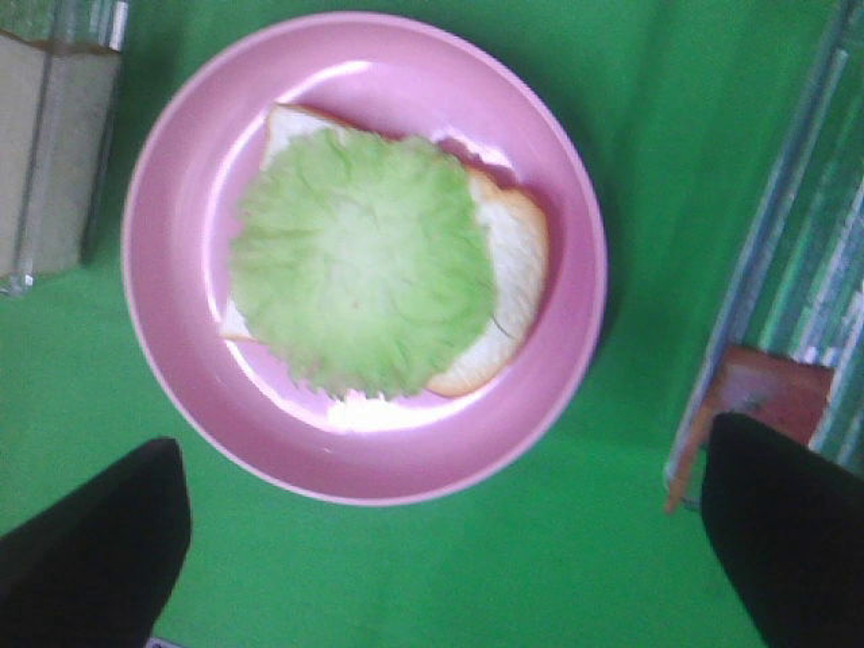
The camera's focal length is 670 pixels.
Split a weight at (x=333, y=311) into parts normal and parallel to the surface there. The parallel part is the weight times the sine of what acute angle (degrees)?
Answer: 1
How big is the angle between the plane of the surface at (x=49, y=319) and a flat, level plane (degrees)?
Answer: 0
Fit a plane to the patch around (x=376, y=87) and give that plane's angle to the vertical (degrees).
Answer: 81
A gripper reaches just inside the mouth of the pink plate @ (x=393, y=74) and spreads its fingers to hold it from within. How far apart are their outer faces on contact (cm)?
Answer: 19.6
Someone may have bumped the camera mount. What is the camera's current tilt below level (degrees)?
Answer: 72
